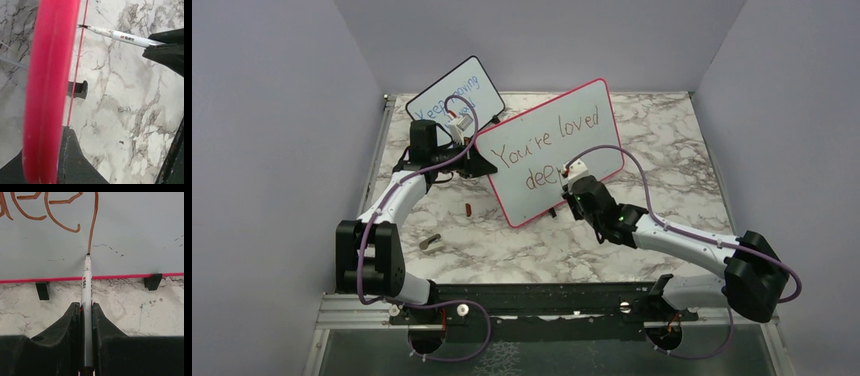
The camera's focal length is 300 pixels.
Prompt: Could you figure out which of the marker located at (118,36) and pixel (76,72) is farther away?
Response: Pixel (76,72)

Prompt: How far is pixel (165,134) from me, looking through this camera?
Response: 515 mm

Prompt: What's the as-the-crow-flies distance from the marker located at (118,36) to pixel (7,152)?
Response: 174 mm

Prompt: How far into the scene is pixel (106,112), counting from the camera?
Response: 425 mm

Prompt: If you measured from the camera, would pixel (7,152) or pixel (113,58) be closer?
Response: Pixel (7,152)

